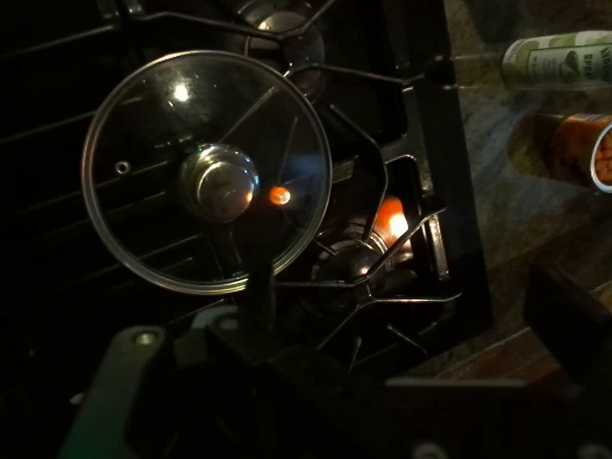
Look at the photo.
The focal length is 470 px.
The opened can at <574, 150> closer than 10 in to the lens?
no
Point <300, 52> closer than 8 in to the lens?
no
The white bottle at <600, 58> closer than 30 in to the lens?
yes
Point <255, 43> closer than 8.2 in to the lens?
no
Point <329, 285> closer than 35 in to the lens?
yes
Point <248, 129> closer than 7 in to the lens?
no
